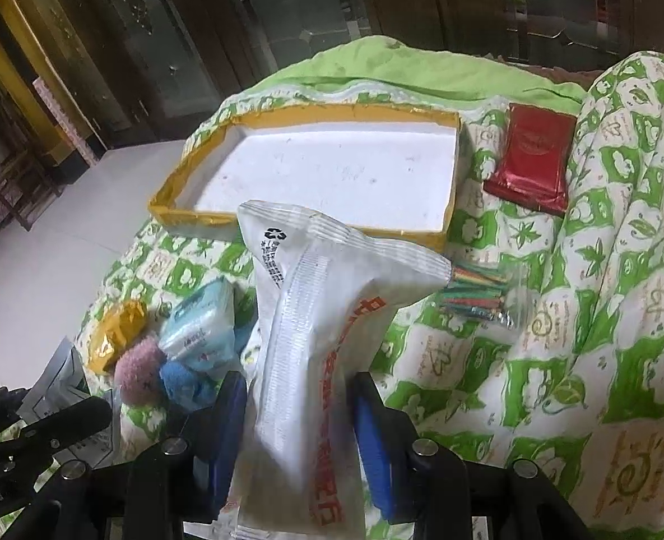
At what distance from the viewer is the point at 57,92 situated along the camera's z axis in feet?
5.54

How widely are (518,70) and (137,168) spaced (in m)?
1.99

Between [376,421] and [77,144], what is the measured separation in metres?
2.88

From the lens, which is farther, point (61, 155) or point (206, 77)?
point (61, 155)

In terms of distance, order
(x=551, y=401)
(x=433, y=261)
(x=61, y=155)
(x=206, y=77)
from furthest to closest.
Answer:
(x=61, y=155), (x=206, y=77), (x=551, y=401), (x=433, y=261)

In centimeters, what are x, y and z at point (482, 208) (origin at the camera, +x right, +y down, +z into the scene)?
(13.3, -5.5, 28.2)

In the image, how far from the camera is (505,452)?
13.9 centimetres

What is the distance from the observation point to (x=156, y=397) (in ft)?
0.73

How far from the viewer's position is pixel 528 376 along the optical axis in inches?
6.29

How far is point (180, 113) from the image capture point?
162.8 centimetres

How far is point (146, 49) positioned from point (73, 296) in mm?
1275

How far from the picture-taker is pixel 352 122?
1.241 feet

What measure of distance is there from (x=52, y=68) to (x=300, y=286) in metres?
2.94

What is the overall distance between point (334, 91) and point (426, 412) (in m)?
0.40

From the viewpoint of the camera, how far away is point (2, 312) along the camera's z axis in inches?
52.66

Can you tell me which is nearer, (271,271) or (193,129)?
(271,271)

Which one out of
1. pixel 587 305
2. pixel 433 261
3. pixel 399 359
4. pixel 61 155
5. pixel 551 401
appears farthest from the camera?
pixel 61 155

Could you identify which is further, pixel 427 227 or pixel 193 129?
pixel 193 129

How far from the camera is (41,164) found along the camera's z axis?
1923 millimetres

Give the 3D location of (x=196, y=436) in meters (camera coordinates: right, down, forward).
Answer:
(-0.033, 0.041, 0.074)

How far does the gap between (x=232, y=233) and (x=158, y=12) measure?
60.75 inches

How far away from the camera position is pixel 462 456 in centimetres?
15.5

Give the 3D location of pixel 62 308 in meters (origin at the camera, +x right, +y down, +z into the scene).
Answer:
(-1.149, 0.148, 1.141)
